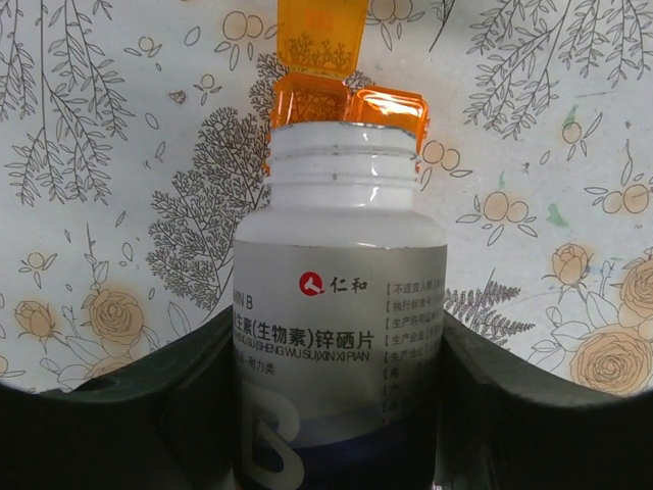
I'm wondering how far the point at (316,139) is from the translucent orange hinged-lid box at (344,102). Reply in plain English.
Answer:
Around 8.3 centimeters, point to point.
Say whether the white-and-dark little bottle at (338,296) sits closer to the lens than the translucent orange hinged-lid box at (344,102) does. Return a boolean.
Answer:
true
i need the depth for the point at (316,139)
Reply in plain English.
Answer:
Around 8.9 centimeters.
what depth is the point at (463,461) at
Reply in plain English.
Answer:
Somewhere near 8.4 centimeters.
